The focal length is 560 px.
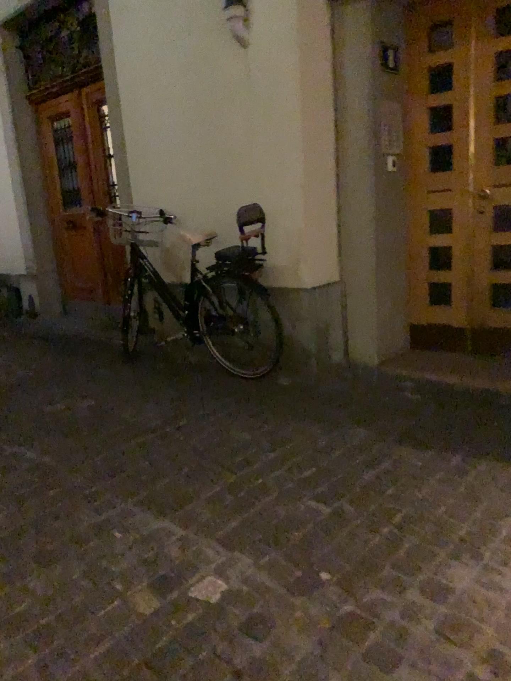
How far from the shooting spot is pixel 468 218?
3428 mm

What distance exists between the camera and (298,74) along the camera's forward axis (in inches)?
123

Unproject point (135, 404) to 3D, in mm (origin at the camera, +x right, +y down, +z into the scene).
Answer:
(-695, 418, 3297)

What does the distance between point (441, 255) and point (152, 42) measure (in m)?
2.43

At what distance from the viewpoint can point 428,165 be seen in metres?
3.51

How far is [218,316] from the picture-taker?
373cm

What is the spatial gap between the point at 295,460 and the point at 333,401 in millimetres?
683

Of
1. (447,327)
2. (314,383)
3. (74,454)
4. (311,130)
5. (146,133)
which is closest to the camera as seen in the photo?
(74,454)

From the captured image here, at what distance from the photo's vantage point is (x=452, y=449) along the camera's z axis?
2.53m

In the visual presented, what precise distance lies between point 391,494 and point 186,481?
0.85 m

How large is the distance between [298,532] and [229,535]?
25cm

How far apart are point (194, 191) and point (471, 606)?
3.02 metres

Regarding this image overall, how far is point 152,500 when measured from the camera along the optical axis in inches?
89.3

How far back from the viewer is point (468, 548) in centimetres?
188

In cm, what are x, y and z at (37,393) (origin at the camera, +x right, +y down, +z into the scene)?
(-138, 39, 358)

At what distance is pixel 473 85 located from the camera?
324 cm

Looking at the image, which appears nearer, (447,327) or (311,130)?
(311,130)

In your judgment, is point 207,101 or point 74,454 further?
point 207,101

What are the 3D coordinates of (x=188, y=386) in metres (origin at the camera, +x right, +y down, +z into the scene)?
(-0.41, 0.33, 3.54)

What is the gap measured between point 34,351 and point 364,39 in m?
3.33

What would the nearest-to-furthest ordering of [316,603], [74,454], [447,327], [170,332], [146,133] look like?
[316,603], [74,454], [447,327], [146,133], [170,332]

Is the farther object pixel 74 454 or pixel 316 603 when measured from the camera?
pixel 74 454

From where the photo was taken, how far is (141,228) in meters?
4.13
